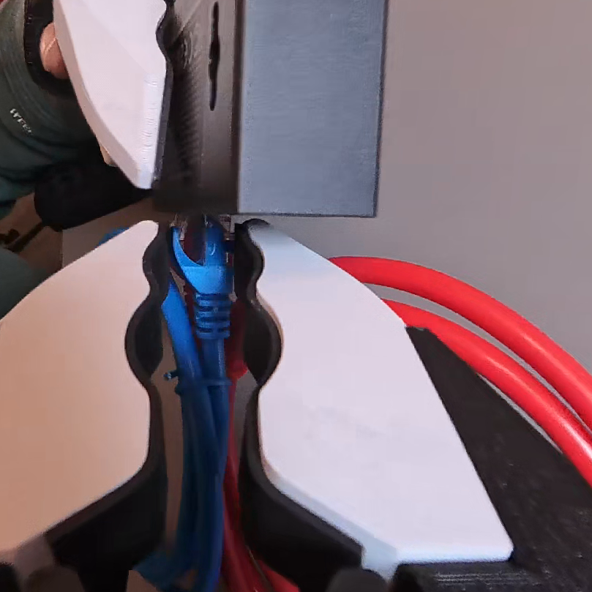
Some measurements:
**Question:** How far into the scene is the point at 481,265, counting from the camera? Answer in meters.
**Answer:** about 0.193 meters

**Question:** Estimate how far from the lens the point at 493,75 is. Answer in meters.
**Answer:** about 0.215 meters

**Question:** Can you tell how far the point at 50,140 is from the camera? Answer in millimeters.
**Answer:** about 330 millimeters

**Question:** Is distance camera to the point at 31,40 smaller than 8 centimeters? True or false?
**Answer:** false

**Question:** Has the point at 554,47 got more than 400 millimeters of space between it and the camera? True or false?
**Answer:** false

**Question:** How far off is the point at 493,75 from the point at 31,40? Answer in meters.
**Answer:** about 0.156 meters

